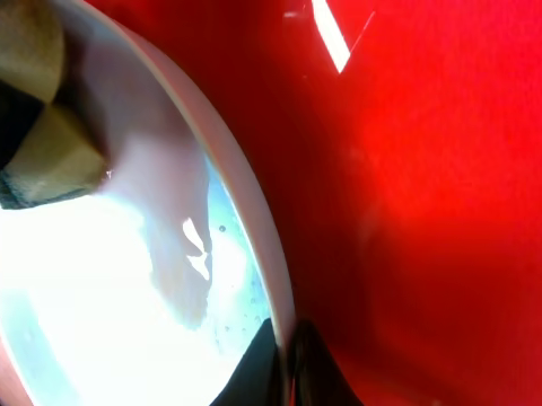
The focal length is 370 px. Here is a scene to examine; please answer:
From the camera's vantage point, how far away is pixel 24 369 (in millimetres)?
162

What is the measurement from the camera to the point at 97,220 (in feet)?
0.45

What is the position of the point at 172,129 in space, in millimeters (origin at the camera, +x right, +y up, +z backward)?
(-27, 20, -102)

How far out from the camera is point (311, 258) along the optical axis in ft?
0.31

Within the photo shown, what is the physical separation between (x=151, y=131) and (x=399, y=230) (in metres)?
0.07

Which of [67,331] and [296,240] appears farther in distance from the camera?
[67,331]

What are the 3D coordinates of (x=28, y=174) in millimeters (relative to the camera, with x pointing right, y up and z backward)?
(-79, 9, -122)

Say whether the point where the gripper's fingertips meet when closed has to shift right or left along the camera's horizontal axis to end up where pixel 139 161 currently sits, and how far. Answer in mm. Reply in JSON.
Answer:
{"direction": "left", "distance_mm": 45}

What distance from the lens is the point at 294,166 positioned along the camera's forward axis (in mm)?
92

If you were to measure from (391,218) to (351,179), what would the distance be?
0.041 ft

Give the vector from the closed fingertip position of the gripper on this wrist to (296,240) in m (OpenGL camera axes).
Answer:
(0.002, 0.025, -0.002)

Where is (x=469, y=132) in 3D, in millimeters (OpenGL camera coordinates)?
(38, 13, -68)

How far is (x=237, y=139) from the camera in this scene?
9.8 centimetres

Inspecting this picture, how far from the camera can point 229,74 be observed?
9.7cm

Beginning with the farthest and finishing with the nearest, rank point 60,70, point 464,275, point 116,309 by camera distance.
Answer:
point 116,309 > point 60,70 > point 464,275

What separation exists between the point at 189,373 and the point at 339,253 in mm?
76

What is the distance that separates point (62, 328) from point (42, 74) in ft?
0.35

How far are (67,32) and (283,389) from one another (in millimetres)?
116

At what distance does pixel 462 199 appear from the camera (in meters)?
0.07

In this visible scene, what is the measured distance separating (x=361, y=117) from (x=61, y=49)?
9.5cm

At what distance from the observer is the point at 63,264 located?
6.13 inches

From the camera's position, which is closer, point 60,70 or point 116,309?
point 60,70

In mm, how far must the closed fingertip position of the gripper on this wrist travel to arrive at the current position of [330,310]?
13

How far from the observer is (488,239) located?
2.77 inches

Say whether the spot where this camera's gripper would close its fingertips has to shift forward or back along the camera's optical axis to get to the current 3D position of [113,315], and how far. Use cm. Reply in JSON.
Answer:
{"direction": "forward", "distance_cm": 5.4}

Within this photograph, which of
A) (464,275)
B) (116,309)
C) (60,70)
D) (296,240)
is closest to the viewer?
(464,275)

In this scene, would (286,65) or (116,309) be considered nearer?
(286,65)
